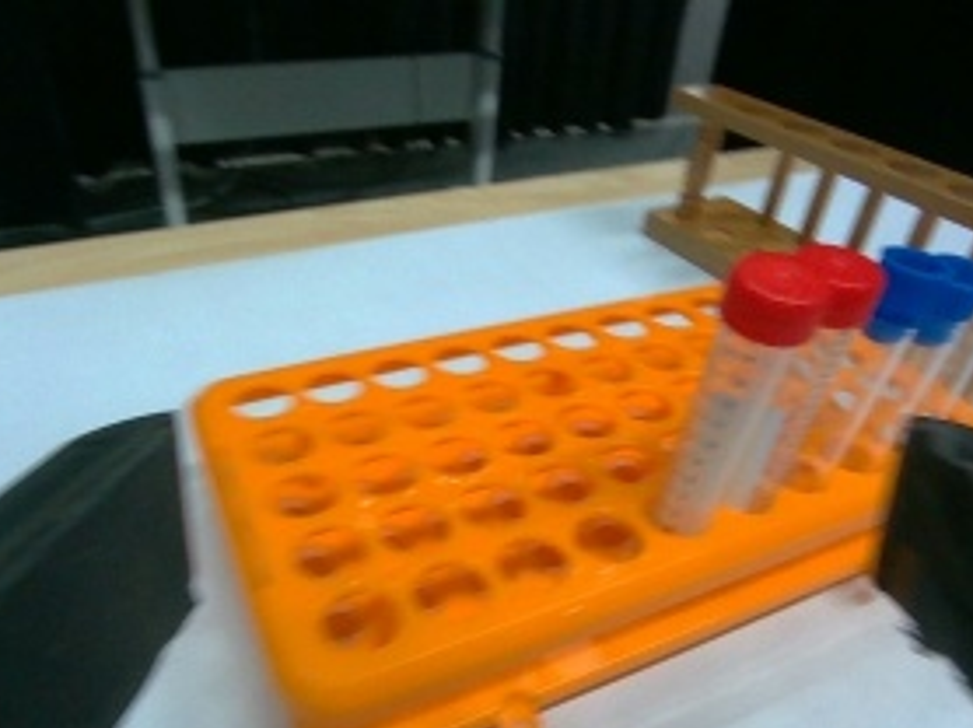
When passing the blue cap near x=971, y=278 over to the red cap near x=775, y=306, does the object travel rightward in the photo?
no
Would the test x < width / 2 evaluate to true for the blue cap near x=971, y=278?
no
